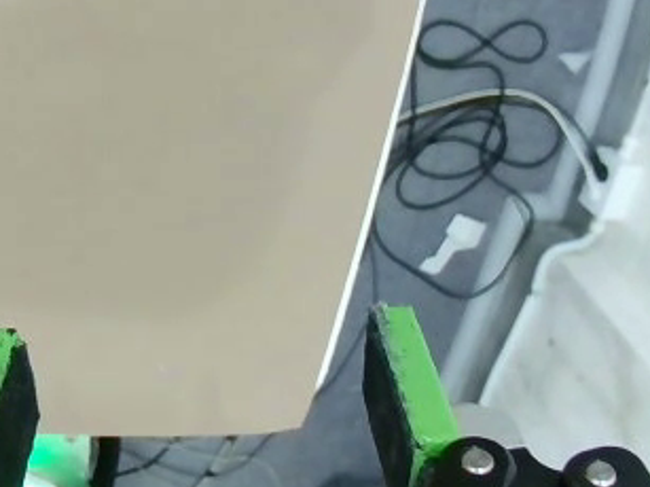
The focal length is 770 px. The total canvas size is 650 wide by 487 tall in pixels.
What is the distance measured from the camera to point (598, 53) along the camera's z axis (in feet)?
4.898

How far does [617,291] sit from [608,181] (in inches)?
8.67

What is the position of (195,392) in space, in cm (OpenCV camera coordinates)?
(-6.9, 8.2, 41.1)

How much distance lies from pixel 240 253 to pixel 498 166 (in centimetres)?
131.0

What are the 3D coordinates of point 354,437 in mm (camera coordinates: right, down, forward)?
(80, 465, 1818)

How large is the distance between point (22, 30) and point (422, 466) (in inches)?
9.81

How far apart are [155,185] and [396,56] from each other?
12.3 centimetres

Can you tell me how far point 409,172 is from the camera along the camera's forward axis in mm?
1543

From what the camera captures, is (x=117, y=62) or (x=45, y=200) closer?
(x=117, y=62)

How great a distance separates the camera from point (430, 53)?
141.6cm

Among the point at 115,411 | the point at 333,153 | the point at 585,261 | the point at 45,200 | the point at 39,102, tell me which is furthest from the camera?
the point at 585,261

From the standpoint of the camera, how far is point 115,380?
15.37 inches

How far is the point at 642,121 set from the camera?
1451mm

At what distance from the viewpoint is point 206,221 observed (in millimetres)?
354

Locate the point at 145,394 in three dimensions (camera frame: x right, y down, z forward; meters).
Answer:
(-0.095, 0.083, 0.402)

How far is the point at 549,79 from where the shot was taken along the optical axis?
1.522m

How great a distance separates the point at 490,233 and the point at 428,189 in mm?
209

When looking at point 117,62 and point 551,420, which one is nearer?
point 117,62

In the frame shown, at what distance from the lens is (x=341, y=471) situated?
73.50 inches

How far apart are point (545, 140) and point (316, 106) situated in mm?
1356

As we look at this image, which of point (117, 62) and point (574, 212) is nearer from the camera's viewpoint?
point (117, 62)

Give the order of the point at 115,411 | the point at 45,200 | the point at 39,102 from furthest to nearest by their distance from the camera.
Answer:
the point at 115,411, the point at 45,200, the point at 39,102

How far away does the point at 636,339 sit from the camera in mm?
1408
